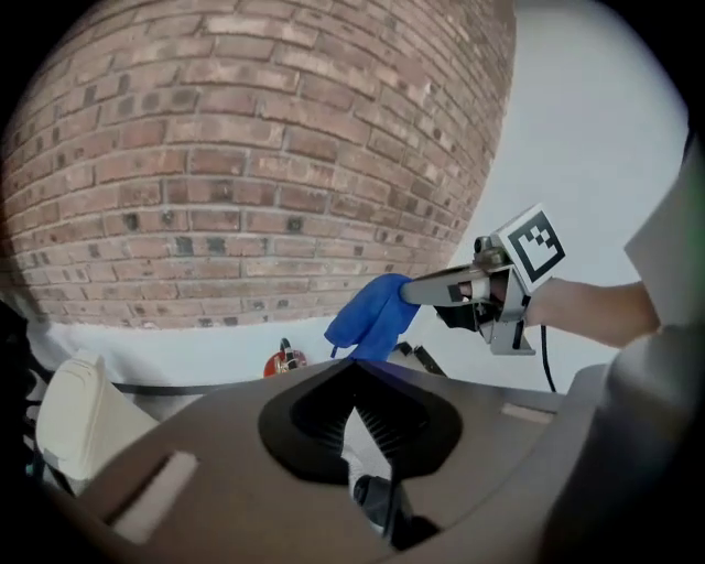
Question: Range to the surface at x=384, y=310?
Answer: Roughly 198 millimetres.

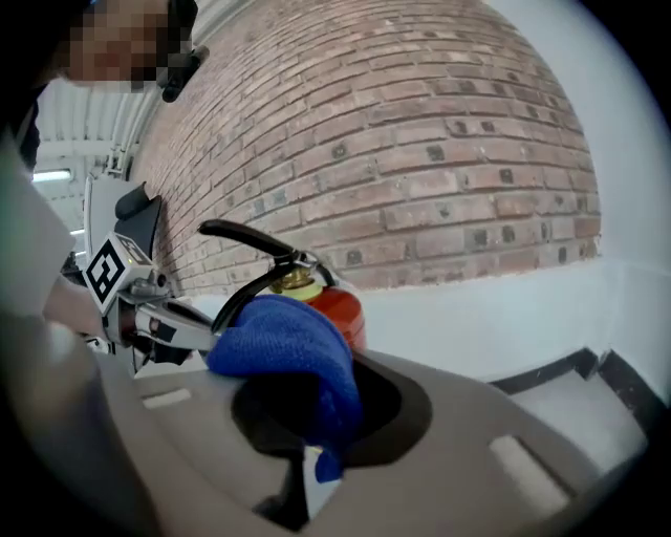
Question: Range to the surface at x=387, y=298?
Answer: Roughly 349 millimetres.

